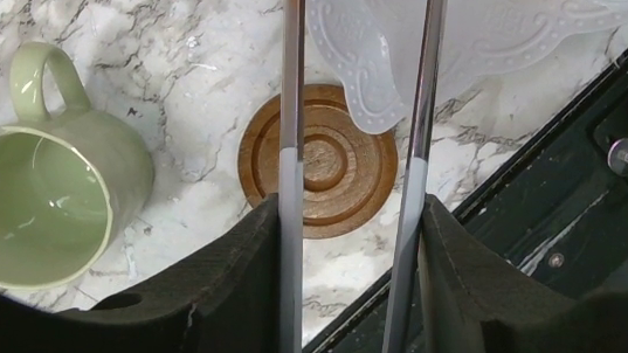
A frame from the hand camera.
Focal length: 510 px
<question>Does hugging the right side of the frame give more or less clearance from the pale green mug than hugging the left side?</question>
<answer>more</answer>
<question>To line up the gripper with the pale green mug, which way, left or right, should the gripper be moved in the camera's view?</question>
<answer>left</answer>
